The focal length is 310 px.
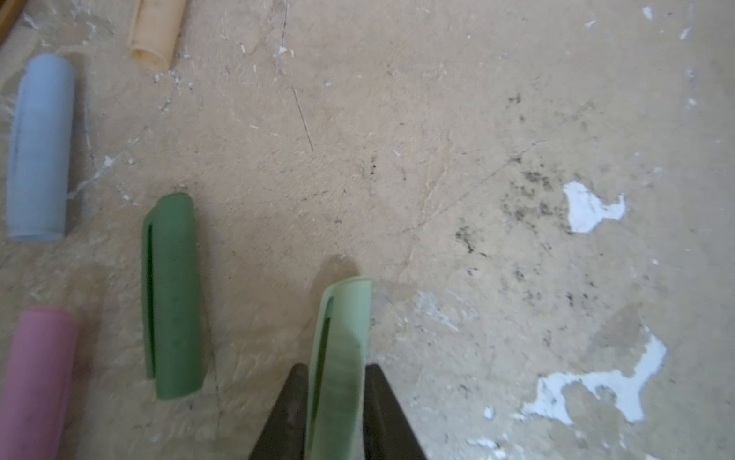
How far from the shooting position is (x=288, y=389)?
0.08 m

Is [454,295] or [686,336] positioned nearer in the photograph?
[454,295]

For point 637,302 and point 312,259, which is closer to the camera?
point 312,259

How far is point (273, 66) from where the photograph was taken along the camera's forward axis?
120 mm

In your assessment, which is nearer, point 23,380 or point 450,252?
point 23,380

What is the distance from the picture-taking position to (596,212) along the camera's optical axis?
14.7 centimetres

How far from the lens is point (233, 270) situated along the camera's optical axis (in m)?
0.11

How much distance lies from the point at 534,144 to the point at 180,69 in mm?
150

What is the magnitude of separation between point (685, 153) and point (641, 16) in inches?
2.73

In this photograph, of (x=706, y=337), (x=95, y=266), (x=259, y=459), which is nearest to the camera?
(x=259, y=459)

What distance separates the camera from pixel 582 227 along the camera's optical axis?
144 millimetres

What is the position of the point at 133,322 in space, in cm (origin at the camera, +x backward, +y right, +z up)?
(-9.8, -7.7, -2.8)

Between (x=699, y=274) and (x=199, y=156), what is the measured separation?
21.5cm

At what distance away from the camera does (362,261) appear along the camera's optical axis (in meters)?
0.12

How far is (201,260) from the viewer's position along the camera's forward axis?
10.6 cm

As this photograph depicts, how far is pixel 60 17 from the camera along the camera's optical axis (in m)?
0.10

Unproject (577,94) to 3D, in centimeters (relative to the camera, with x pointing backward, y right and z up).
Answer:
(-15.3, 9.6, 5.9)

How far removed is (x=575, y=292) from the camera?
139 millimetres

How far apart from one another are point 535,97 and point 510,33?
0.03 meters

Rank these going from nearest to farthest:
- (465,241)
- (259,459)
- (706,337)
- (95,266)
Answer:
(259,459)
(95,266)
(465,241)
(706,337)

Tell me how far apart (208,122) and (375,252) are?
0.257ft

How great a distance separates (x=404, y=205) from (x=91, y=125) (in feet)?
0.39

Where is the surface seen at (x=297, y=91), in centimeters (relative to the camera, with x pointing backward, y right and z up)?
(-12.1, -2.9, 5.2)
